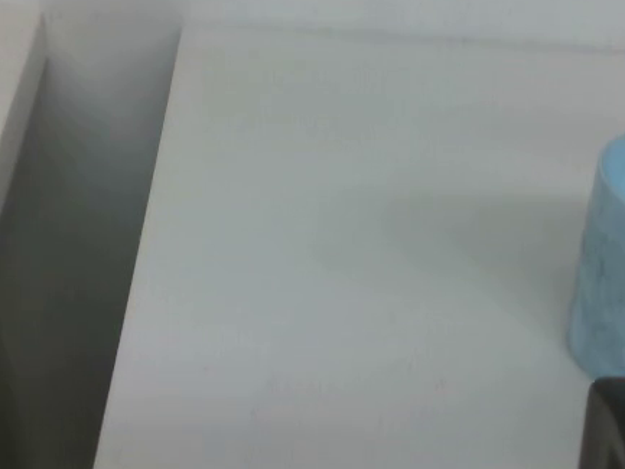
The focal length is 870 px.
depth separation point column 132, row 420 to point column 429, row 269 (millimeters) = 87
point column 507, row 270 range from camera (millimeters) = 412
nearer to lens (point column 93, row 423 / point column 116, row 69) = point column 116, row 69
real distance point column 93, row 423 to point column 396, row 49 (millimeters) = 484
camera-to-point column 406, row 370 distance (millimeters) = 354
